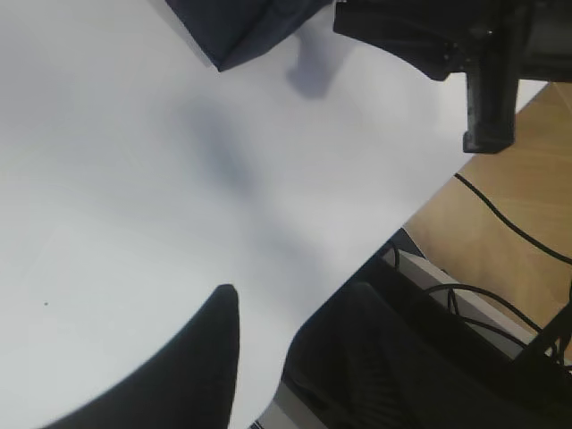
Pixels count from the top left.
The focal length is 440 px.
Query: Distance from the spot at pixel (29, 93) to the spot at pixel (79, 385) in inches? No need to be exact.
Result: 8 in
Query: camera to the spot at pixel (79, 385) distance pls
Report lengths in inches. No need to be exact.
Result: 12 in
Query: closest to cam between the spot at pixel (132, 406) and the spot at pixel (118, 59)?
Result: the spot at pixel (132, 406)
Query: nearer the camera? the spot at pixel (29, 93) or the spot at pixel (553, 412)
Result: the spot at pixel (29, 93)
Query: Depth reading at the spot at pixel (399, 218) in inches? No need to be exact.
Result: 14 in
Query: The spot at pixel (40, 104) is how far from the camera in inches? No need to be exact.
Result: 11 in
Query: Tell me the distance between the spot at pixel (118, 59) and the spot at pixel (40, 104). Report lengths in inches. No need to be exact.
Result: 2 in
